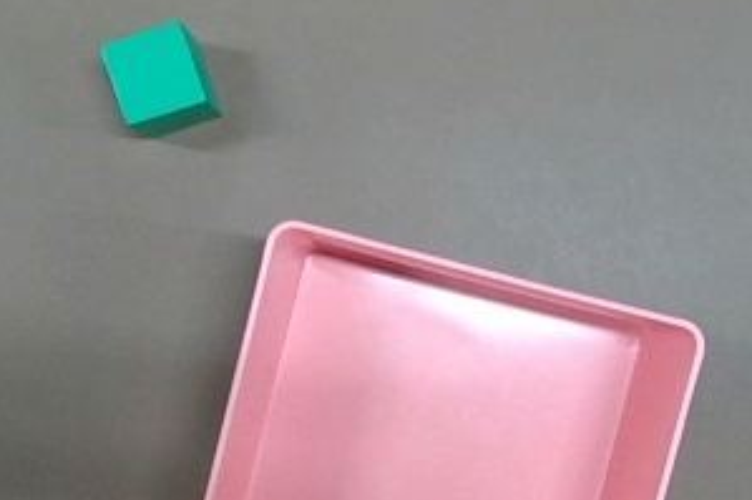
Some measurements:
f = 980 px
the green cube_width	5.5 cm
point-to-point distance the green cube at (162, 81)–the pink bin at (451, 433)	27.5 cm
